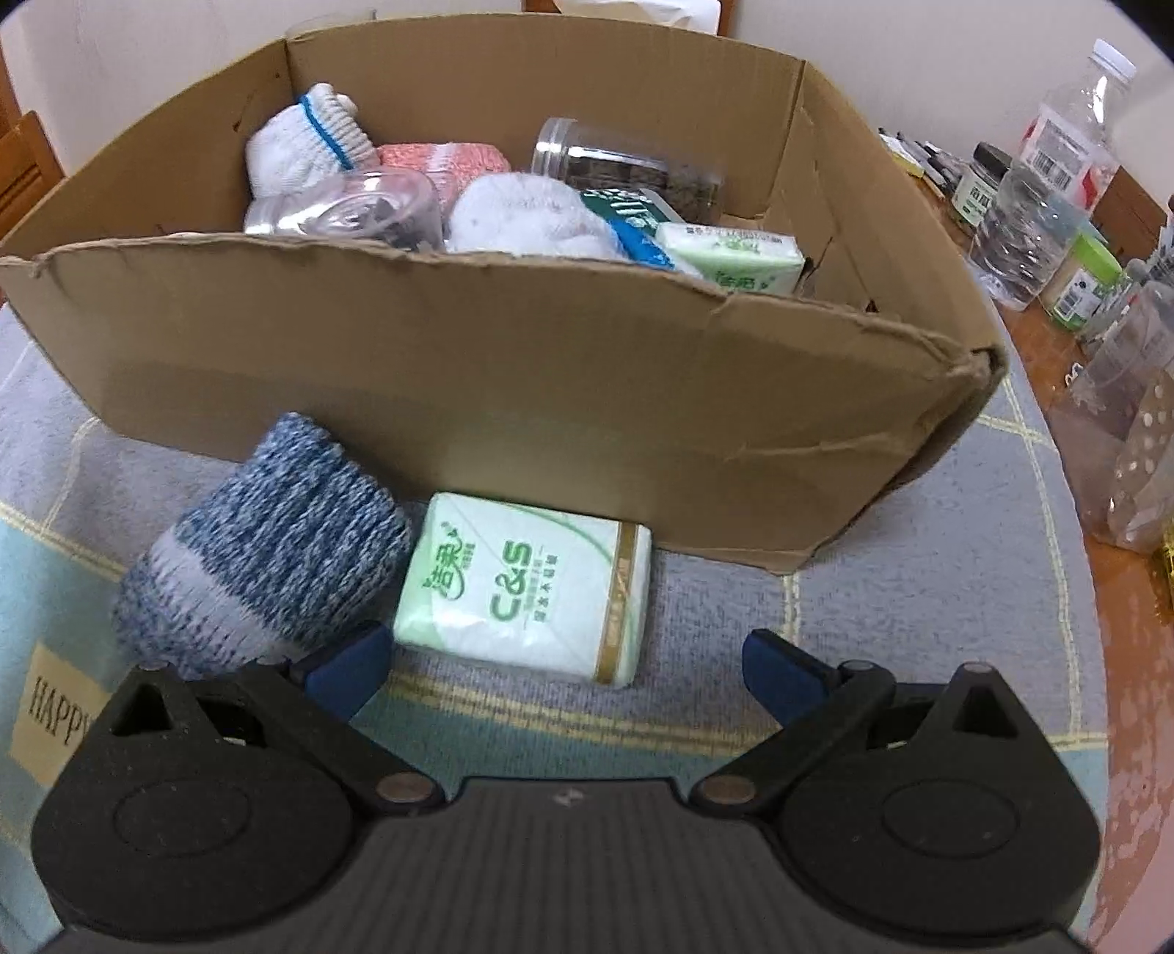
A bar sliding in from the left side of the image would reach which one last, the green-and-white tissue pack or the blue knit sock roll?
the green-and-white tissue pack

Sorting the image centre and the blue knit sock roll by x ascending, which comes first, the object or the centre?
the object

